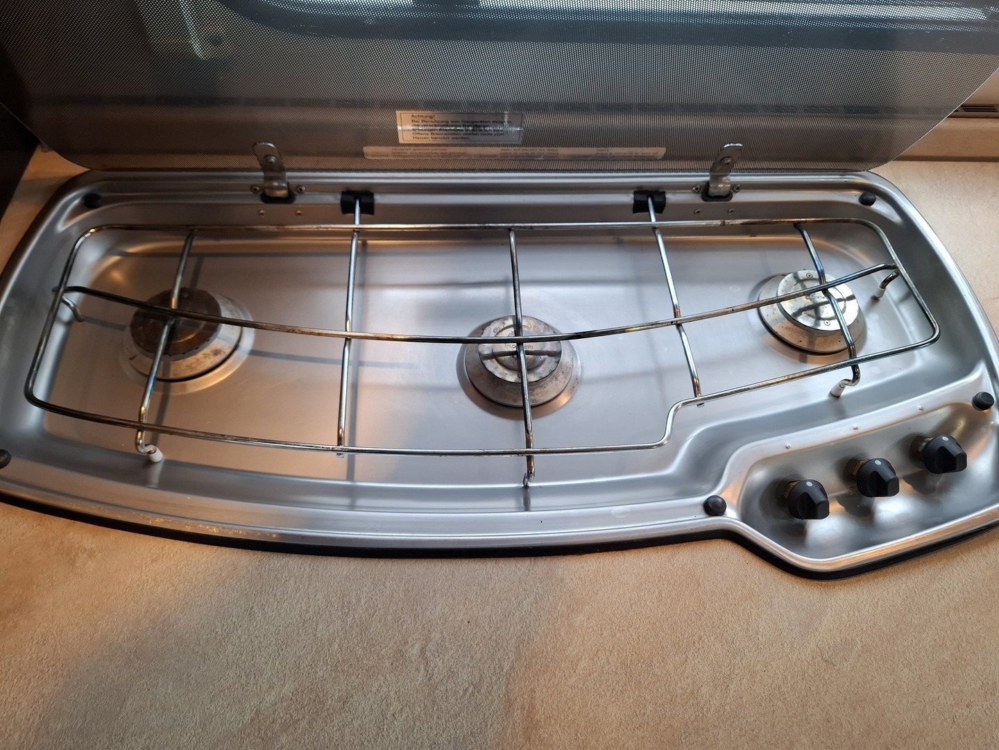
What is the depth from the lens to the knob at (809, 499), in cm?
47.9
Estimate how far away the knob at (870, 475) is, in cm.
49.2
